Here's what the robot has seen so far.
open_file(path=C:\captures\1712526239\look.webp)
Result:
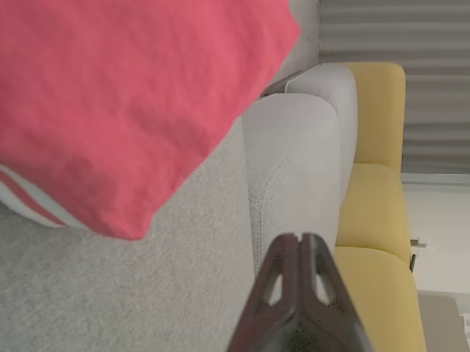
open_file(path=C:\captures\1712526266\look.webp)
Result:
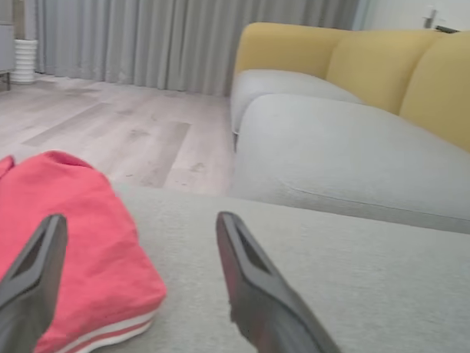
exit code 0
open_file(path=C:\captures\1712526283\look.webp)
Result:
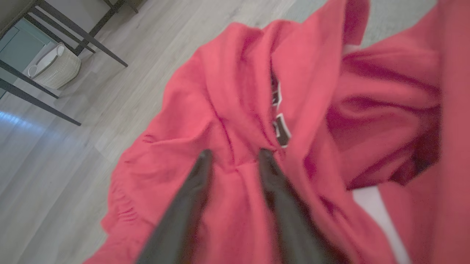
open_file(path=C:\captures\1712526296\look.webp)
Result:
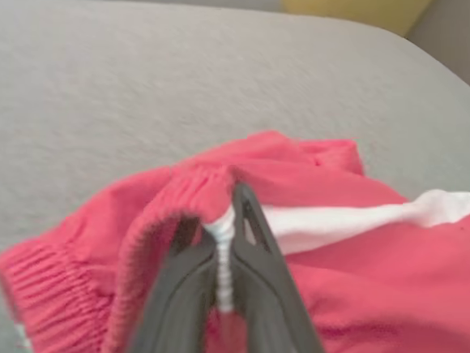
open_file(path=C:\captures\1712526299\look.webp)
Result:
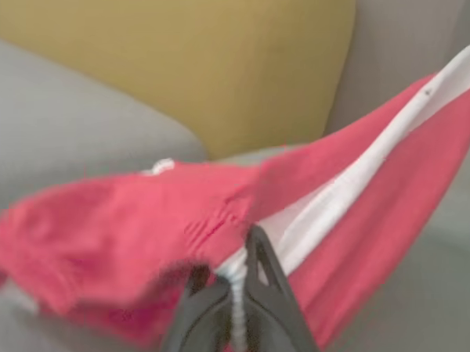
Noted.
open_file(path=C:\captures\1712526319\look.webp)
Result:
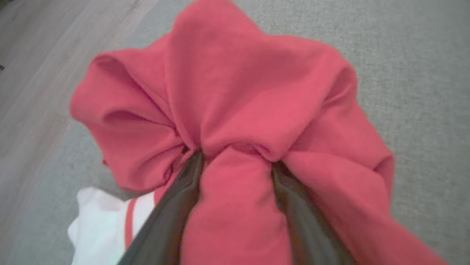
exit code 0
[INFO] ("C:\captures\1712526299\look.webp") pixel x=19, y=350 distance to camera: 0.6 ft
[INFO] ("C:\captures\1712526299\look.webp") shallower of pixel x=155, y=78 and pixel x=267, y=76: Pixel x=267, y=76
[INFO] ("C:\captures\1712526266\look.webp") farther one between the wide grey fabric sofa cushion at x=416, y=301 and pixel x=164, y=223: Pixel x=164, y=223
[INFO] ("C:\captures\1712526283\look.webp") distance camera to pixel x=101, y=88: 3.7 ft
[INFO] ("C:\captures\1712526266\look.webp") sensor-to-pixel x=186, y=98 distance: 10.7 ft
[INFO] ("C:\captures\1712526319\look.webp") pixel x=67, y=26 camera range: 2.6 ft
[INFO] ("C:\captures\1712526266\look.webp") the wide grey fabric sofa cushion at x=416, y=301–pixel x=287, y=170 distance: 1.4 ft
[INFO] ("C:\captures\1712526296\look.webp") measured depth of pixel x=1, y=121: 0.6 ft
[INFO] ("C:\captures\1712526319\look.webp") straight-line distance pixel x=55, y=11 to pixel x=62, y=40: 0.9 ft
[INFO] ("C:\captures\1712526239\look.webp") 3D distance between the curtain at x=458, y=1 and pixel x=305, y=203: 10.0 ft
